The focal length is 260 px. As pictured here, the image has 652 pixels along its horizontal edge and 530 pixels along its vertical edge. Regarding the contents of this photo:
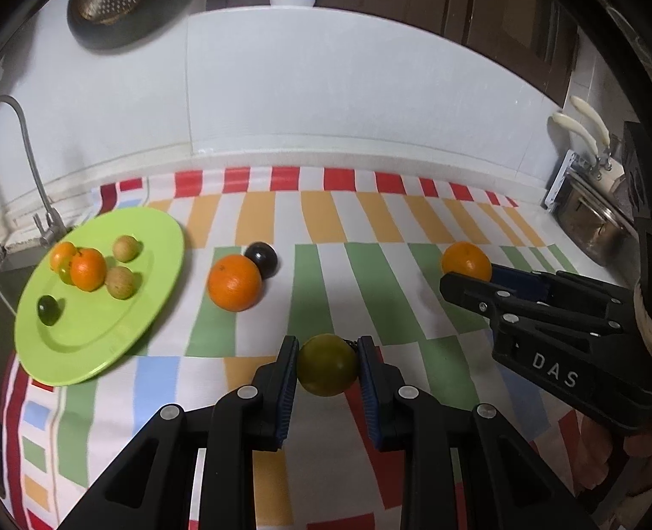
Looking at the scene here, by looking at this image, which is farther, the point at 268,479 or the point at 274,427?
the point at 268,479

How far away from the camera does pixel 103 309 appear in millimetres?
163

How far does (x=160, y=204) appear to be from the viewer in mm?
290

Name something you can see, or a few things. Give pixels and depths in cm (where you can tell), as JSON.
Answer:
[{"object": "green plate", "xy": [75, 350]}, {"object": "sink tap", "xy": [27, 157]}, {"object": "dark plum", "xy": [262, 259], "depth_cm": 20.3}, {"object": "yellow-green fruit", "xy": [327, 364], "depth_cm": 10.0}, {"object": "loose orange", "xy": [234, 282], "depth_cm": 17.2}, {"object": "striped cloth", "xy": [313, 225], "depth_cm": 27.6}]

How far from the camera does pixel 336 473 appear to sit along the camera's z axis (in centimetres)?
11.2

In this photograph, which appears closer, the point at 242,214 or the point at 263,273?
the point at 263,273

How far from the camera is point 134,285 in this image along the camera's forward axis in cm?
17.6

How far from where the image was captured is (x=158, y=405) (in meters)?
0.125

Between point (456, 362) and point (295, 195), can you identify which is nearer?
point (456, 362)

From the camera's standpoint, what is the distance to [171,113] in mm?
261

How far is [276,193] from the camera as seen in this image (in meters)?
0.321

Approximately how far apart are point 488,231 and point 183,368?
1.275ft

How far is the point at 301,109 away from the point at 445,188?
25.0 centimetres

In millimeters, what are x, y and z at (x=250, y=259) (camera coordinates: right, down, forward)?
(-59, -4, 201)

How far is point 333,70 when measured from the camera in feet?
0.878

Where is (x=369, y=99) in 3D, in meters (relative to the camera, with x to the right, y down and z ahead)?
(0.059, -0.227, 0.303)

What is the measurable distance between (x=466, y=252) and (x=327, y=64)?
28.3cm
